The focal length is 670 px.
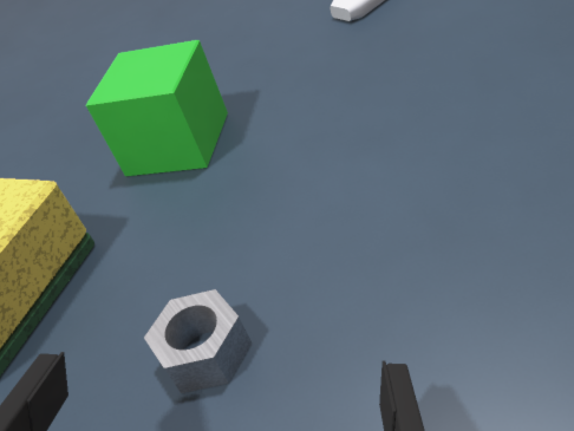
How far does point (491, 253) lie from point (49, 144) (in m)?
0.222

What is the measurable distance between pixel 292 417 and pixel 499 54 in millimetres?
181

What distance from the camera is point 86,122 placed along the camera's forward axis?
1.099ft

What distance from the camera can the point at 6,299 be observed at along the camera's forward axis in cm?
22.3

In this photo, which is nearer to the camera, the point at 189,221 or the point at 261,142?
the point at 189,221

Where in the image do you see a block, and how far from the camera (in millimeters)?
(160, 109), 260 millimeters

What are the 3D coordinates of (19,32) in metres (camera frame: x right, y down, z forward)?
(-0.178, -0.122, 0.450)

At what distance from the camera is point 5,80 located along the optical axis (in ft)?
1.307

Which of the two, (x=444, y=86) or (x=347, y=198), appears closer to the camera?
(x=347, y=198)

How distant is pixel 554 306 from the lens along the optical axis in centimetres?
18.6

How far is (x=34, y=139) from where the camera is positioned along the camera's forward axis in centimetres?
33.6

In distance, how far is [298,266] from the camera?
0.735ft

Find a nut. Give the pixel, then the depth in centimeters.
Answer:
(190,325), 20.9 centimeters

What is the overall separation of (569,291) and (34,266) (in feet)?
0.568

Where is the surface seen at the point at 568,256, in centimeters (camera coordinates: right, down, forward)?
(8.3, 1.2, 19.7)

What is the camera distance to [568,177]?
220mm

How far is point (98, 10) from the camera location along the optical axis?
441 mm

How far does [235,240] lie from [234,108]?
3.47 inches
